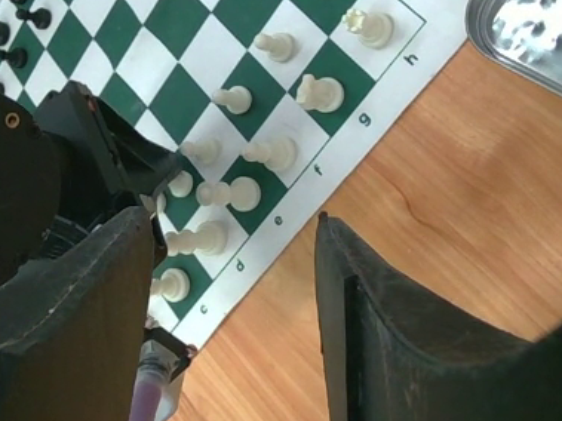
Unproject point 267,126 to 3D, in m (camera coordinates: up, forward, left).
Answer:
(0.047, 0.349, 0.008)

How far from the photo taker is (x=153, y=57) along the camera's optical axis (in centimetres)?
39.2

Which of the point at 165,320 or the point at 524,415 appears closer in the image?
the point at 524,415

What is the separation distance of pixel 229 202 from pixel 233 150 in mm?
30

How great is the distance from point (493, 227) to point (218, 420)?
0.636 feet

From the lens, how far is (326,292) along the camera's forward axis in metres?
0.121

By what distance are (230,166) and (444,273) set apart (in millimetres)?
133

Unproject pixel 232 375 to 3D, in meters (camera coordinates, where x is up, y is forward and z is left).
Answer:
(-0.093, 0.371, 0.028)

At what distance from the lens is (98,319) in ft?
0.325

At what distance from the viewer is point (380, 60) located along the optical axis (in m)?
0.311

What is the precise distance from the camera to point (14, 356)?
0.223 ft

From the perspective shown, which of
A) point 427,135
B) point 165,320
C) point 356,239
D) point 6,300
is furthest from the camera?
point 165,320

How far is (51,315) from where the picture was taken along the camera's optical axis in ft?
0.284

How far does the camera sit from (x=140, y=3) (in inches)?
15.63

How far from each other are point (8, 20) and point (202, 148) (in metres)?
0.224

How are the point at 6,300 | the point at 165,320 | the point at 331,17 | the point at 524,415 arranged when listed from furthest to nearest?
the point at 165,320 > the point at 331,17 > the point at 6,300 > the point at 524,415

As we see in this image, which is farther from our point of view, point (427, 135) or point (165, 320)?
point (165, 320)

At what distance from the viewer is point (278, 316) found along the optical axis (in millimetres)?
352

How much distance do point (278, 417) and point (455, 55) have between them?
210 millimetres

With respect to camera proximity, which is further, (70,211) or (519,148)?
(519,148)

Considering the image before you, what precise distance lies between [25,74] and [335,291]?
426 millimetres

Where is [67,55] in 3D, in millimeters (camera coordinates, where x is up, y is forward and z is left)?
(110, 437, 152)

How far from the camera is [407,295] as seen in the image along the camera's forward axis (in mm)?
93
